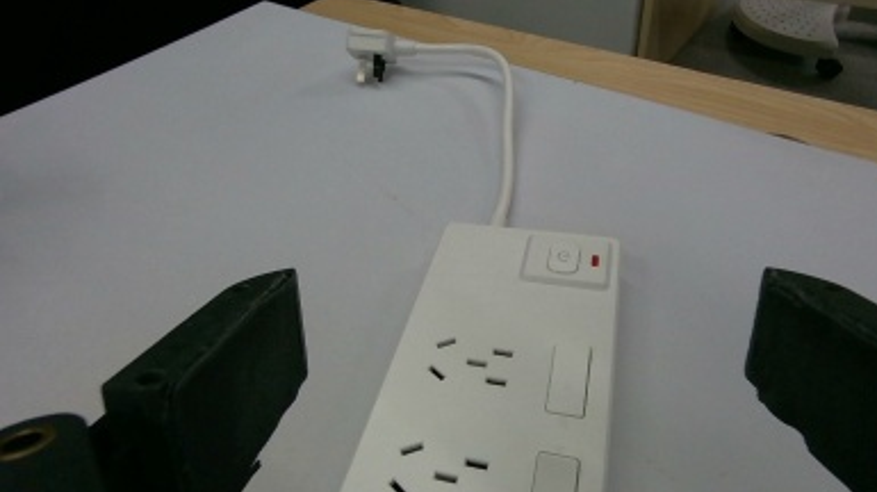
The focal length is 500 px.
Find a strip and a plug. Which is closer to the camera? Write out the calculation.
Strip: at (490, 370), depth ≈ 18.9 cm
Plug: at (370, 48), depth ≈ 38.3 cm
Comparison: 18.9 < 38.3
Closer to the camera: strip
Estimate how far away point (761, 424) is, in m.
0.189
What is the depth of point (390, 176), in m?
0.318
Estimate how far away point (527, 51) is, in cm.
45.9
